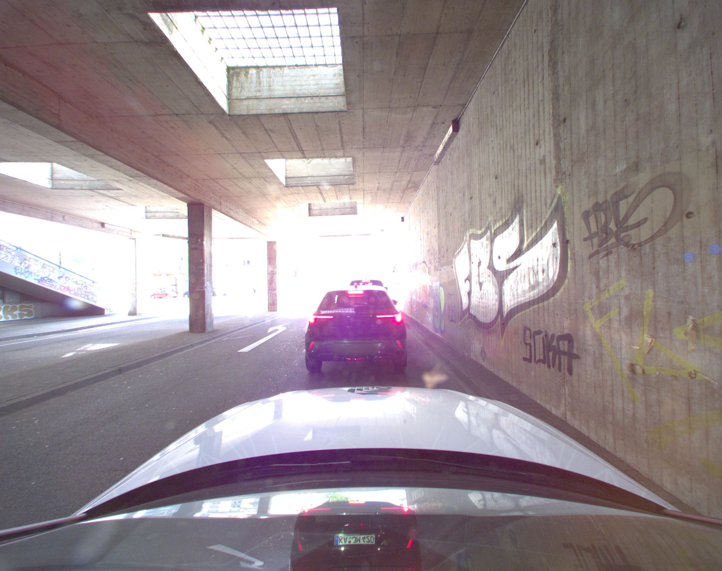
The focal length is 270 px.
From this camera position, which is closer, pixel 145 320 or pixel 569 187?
pixel 569 187

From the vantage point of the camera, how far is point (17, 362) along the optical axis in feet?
19.2

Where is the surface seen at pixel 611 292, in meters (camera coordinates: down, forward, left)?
(0.07, 2.26, -2.05)

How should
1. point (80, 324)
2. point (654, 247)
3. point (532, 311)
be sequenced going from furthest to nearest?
1. point (80, 324)
2. point (532, 311)
3. point (654, 247)

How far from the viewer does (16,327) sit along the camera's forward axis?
1117 cm

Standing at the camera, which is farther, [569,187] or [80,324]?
[80,324]

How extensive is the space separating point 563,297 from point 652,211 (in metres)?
1.08

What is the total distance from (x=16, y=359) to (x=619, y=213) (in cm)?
1085

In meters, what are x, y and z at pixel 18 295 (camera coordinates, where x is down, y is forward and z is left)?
(0.53, 13.17, 16.95)

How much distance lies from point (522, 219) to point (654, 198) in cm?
155

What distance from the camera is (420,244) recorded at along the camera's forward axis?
9754mm

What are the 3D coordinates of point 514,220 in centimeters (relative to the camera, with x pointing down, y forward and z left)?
(-85, 367, -201)

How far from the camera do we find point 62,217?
1189 centimetres

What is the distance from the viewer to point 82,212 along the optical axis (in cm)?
1156

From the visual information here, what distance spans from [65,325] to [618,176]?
59.7 feet

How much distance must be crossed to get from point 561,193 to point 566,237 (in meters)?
0.44

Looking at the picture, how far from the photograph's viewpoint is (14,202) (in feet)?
33.6

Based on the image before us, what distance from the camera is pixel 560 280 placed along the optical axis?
2.81m

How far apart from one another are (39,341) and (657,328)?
47.1 ft

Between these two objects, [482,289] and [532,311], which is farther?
[482,289]

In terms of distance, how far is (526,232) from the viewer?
3368mm

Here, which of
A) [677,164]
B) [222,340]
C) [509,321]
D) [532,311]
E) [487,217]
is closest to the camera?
[677,164]

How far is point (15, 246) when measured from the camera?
11.6 metres
